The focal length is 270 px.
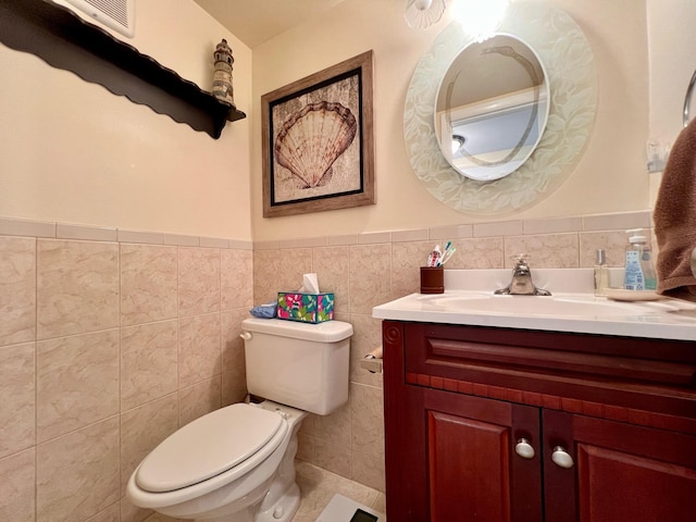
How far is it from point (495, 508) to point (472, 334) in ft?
1.12

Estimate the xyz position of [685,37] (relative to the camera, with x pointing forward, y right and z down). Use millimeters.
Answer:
(718, 882, -584)

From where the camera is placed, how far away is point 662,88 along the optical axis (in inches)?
30.2

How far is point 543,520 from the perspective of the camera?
0.52 metres

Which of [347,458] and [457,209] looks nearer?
[457,209]

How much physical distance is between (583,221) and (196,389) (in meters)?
1.60

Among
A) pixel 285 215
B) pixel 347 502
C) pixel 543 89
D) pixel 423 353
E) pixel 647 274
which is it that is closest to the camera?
pixel 423 353

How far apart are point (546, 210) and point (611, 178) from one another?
0.18 m

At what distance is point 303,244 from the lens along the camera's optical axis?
4.40ft

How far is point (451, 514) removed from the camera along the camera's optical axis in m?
0.59

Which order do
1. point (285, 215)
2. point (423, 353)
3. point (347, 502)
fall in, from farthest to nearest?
1. point (285, 215)
2. point (347, 502)
3. point (423, 353)

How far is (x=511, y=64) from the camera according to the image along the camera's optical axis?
3.13 feet

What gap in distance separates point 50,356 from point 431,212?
134 cm

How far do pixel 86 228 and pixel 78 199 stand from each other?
10cm

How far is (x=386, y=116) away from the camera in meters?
1.16

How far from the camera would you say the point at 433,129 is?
3.51 ft

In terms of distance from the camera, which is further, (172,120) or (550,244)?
(172,120)

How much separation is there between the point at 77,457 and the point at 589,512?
4.46 feet

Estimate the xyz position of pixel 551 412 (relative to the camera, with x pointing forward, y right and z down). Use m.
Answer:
(0.51, 0.38, 0.28)

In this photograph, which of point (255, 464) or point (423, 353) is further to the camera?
point (255, 464)

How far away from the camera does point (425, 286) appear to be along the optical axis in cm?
97

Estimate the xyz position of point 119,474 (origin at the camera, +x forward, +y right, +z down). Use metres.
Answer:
(0.97, -0.81, 0.75)

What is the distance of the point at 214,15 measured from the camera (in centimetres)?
131
